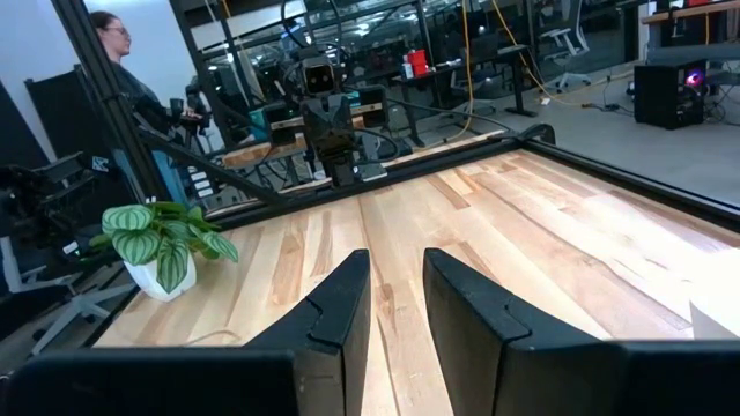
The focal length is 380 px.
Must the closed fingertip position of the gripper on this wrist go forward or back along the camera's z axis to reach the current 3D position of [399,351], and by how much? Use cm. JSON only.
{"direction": "forward", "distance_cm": 22.4}

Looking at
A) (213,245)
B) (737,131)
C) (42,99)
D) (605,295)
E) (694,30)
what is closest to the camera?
(605,295)

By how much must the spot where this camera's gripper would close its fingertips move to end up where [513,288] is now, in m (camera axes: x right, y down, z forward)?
(0.135, 0.063, 0.263)

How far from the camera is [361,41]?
14.986ft

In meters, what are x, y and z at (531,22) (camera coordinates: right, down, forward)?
(2.096, -2.350, 4.780)

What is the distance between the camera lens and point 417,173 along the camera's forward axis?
2.499 ft

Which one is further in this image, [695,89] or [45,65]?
[45,65]

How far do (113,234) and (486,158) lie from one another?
2.104 ft

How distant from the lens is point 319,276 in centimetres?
49.1

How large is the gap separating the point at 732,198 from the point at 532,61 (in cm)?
354.4

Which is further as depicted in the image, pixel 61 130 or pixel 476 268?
pixel 61 130

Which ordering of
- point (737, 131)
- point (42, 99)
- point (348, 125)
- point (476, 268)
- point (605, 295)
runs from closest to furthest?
point (605, 295) → point (476, 268) → point (348, 125) → point (737, 131) → point (42, 99)

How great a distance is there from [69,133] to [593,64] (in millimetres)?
6293

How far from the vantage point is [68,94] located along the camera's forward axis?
339.8cm

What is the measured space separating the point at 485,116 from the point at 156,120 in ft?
13.592

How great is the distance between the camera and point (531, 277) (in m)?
0.381

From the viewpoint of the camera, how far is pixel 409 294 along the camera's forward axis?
0.408m

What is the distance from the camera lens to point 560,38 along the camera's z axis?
16.659 ft

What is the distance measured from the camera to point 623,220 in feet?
1.416

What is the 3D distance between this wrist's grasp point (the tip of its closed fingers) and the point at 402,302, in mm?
301

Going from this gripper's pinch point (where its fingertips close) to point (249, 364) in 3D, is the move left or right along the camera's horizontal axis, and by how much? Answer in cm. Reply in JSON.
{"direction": "left", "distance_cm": 2.1}

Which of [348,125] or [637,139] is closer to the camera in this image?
[348,125]

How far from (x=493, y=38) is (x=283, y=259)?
4.625 meters

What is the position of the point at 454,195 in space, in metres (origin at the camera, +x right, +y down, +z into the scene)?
(0.145, -0.017, 0.624)

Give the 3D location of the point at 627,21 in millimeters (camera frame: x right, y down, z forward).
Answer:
(3451, -2455, 4947)

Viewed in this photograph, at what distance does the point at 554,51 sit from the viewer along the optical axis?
16.867 feet

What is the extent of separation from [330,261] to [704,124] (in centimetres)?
364.6
